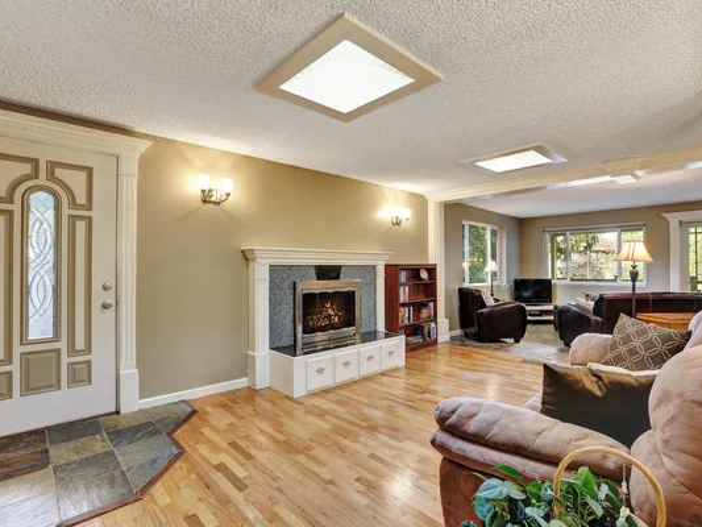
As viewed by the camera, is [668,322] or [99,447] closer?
[99,447]

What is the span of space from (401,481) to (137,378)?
229cm

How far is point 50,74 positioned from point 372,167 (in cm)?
284

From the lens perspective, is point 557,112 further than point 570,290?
No

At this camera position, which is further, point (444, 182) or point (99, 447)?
point (444, 182)

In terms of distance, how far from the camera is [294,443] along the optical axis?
2.50m

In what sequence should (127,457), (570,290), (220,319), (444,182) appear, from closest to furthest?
(127,457) → (220,319) → (444,182) → (570,290)

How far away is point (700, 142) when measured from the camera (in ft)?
11.1

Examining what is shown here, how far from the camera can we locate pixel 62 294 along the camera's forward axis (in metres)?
2.80

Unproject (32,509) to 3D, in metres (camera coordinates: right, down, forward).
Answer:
(-1.56, 1.20, 1.84)

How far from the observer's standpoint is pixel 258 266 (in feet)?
12.1

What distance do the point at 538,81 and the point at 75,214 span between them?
3.36 metres

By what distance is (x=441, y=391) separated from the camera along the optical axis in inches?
138

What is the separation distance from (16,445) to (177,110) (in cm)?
249

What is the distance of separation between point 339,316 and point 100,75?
304 centimetres

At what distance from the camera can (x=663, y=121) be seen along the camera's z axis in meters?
2.89

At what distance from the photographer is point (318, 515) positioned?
5.85 feet

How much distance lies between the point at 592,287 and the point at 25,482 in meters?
9.06

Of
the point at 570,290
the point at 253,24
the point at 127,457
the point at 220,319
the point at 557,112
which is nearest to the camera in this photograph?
the point at 253,24

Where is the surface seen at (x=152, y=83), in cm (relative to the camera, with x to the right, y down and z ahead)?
(-123, -111, 233)

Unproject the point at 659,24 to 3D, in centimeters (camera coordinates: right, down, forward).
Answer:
(143, -111, 174)

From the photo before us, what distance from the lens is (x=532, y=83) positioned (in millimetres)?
2324

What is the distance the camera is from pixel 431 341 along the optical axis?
5541mm
